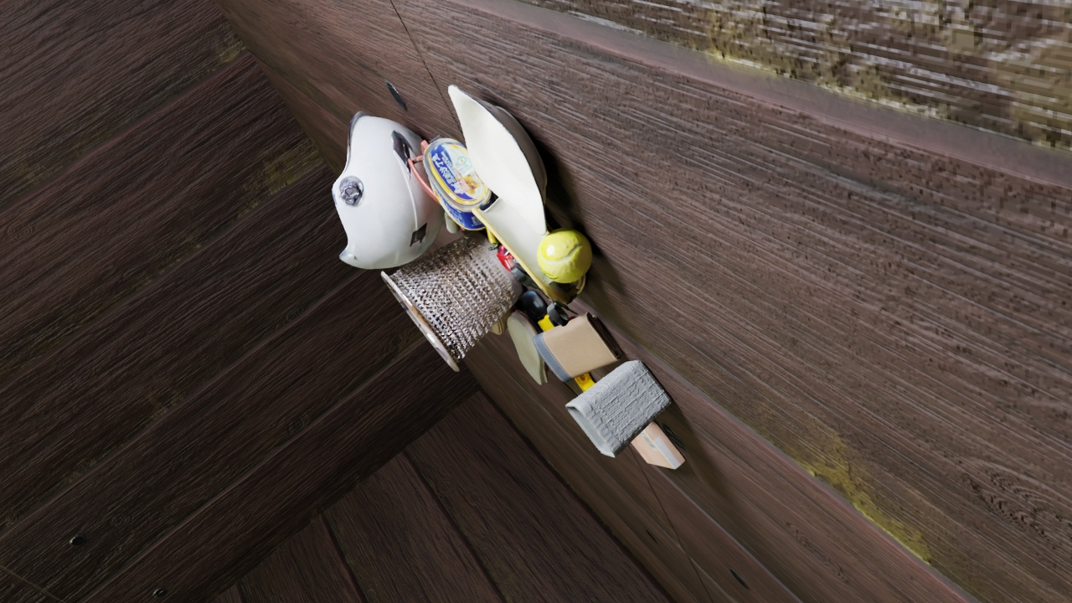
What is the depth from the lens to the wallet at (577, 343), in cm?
114.0
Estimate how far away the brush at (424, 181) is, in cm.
118.0
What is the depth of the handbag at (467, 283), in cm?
157.0
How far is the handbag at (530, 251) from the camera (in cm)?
103.9
